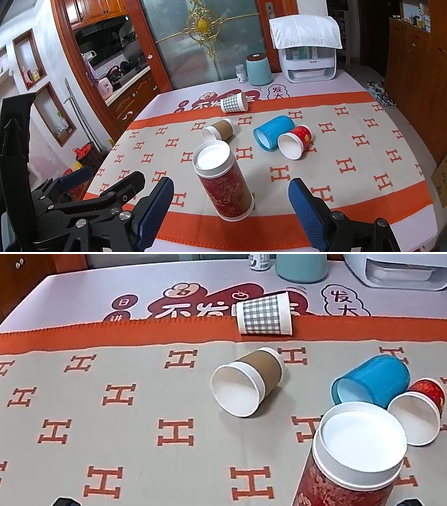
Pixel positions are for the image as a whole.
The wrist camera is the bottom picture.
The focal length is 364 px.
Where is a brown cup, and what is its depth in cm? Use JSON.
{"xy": [246, 380], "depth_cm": 46.0}
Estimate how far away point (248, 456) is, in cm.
44.1
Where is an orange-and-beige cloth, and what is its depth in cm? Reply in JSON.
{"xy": [117, 459], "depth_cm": 44.0}
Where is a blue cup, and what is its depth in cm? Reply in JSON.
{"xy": [371, 380], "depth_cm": 44.3}
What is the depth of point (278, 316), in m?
0.57
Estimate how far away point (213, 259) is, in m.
0.94
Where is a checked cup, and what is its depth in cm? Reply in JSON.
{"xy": [264, 315], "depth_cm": 58.0}
